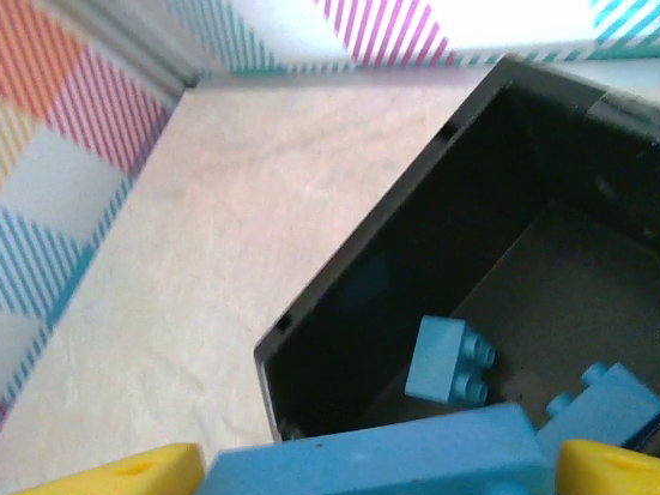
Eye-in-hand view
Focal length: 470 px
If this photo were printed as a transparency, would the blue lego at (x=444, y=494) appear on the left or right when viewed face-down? Left
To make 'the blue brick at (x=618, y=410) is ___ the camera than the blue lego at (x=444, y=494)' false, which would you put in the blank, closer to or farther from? Closer to
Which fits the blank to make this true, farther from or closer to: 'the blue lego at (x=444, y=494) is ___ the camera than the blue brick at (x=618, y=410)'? Closer to
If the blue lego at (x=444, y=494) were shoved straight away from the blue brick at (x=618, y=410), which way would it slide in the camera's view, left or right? Left
